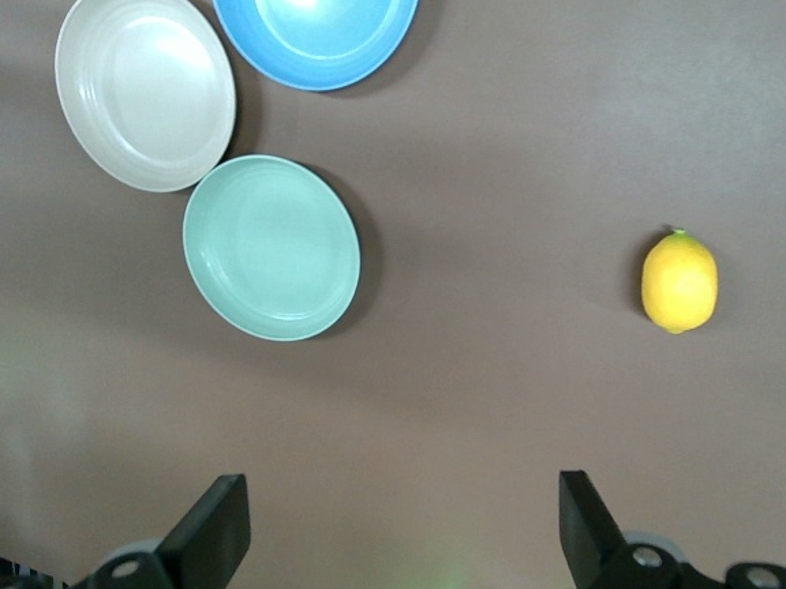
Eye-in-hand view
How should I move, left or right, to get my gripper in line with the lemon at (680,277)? right
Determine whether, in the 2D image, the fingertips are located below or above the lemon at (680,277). below
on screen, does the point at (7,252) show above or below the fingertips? above
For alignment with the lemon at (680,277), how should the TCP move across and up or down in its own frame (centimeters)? 21.4 centimeters right, then 3.5 centimeters up
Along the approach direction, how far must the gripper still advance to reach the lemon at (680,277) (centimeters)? about 28.0 centimeters
